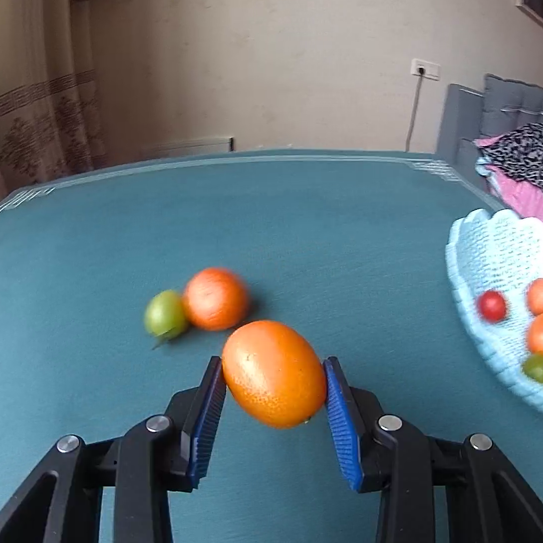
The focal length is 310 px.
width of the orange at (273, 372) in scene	3.3 cm.
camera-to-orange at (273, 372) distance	10.1 cm.
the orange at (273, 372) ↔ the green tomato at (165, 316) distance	10.2 cm.
